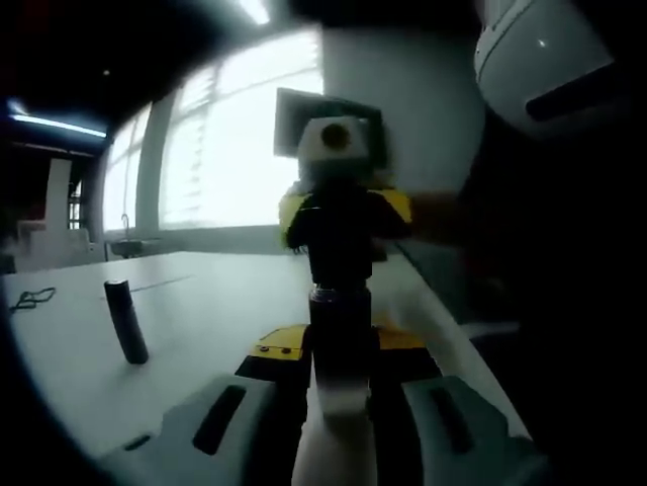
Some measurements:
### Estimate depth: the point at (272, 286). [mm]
446 mm

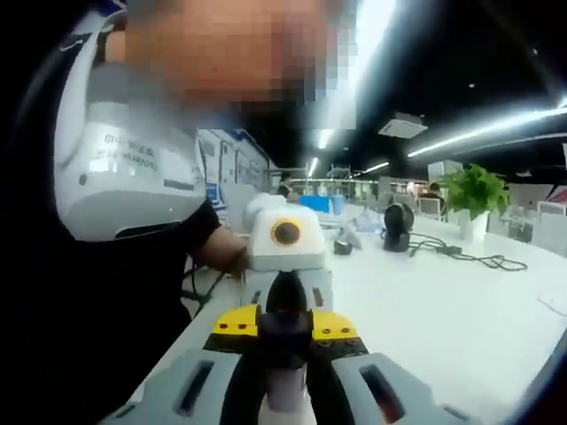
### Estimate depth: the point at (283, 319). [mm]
94 mm

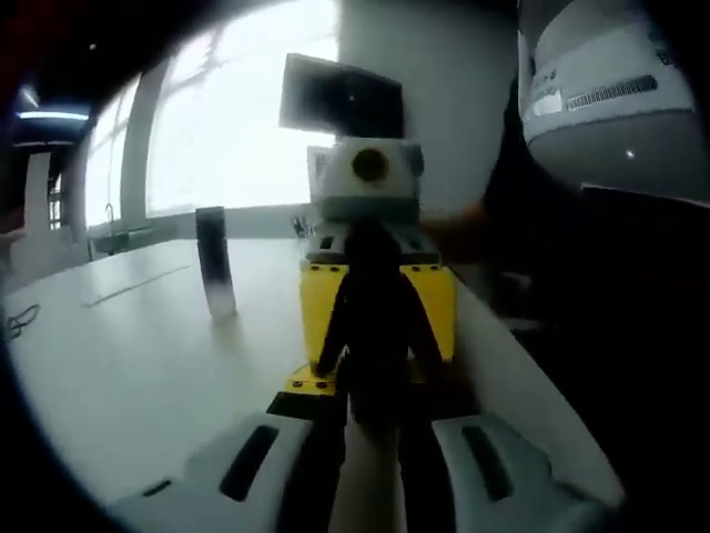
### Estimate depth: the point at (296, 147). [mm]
1219 mm

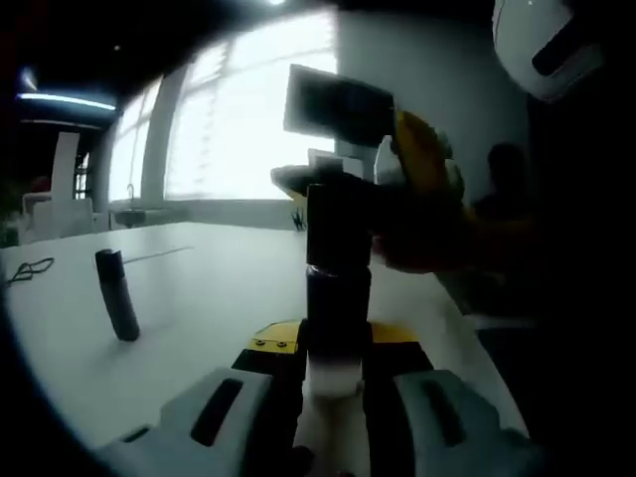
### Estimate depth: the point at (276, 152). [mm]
1358 mm

